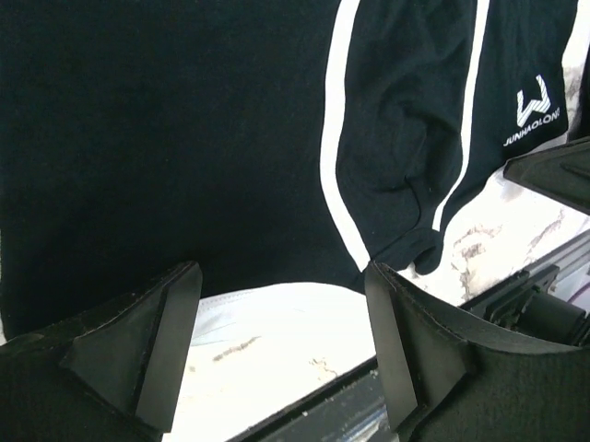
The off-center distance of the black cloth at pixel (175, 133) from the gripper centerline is 1.5in left.
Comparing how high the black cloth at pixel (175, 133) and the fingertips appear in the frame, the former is higher.
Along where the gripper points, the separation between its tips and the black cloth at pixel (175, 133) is 1.1in.
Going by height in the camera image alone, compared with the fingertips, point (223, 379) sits lower.
